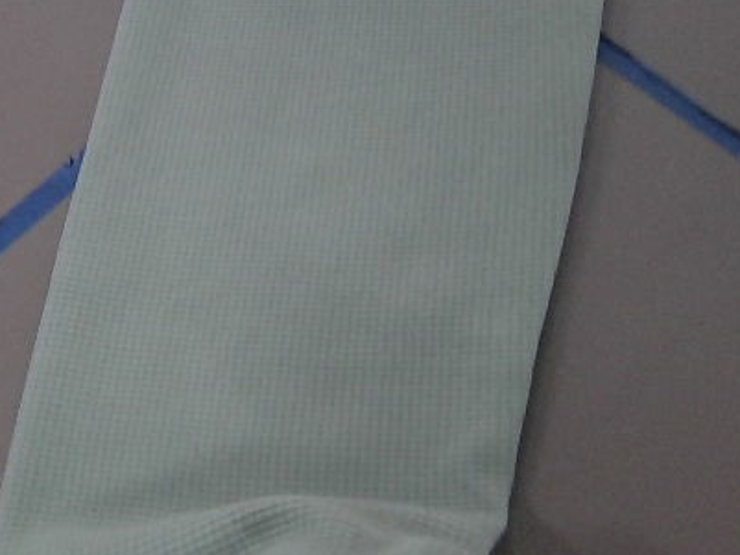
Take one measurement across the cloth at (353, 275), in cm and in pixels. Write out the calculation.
True size ~ 13.8 cm
Edge pixels: (66, 217), (543, 314)
Size in the image = sqrt((543 - 66)**2 + (314 - 217)**2) = 487 px
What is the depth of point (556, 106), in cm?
24.1
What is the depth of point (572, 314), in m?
0.22
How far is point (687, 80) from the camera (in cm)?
23.9
